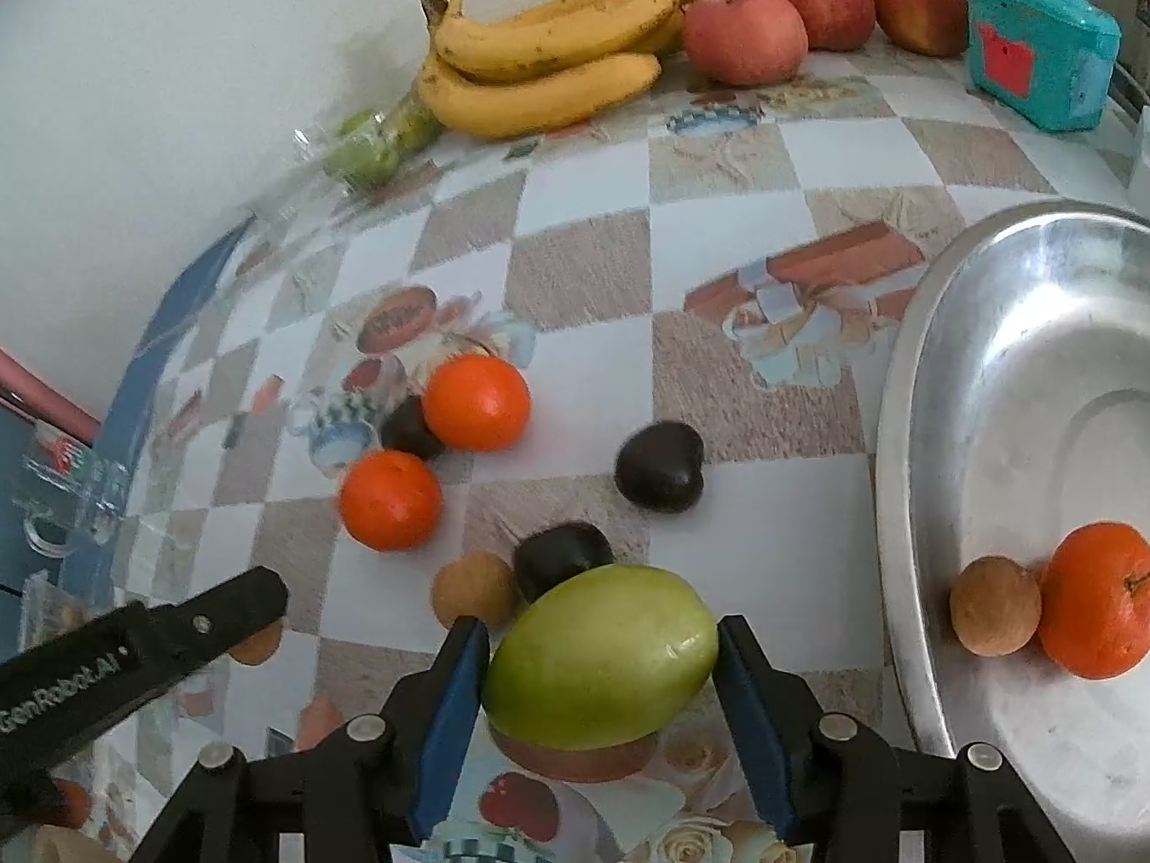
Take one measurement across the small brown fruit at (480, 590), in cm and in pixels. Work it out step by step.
Actual size ≈ 2.5 cm
Edges: (430, 590), (514, 590)
Size in the image = 514 − 430 = 84 px
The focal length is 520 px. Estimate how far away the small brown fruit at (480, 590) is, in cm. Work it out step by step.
Depth = focal length × actual size / size in the image = 520 × 2.5 / 84 = 15.5 cm
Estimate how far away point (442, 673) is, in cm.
9.0
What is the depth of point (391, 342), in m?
0.231
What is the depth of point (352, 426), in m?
0.220
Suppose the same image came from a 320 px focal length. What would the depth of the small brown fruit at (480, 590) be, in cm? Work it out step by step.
Depth = focal length × actual size / size in the image = 320 × 2.5 / 84 = 9.5 cm
